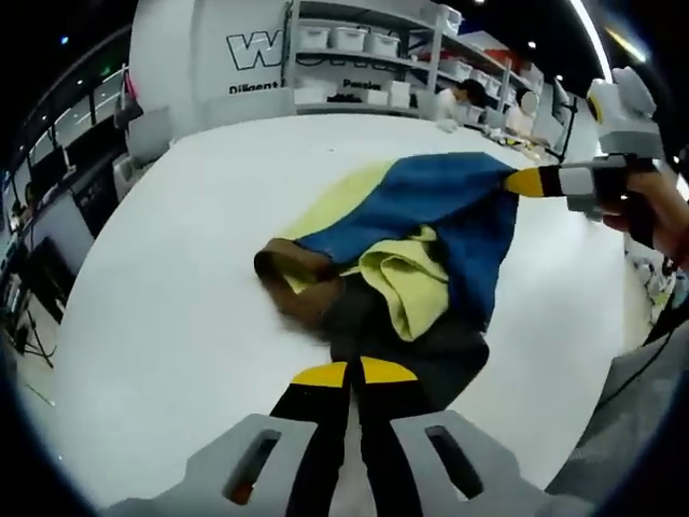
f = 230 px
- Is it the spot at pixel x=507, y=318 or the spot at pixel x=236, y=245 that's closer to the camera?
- Pretty sure it's the spot at pixel x=507, y=318.
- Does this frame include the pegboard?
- no
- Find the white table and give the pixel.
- x=183, y=291
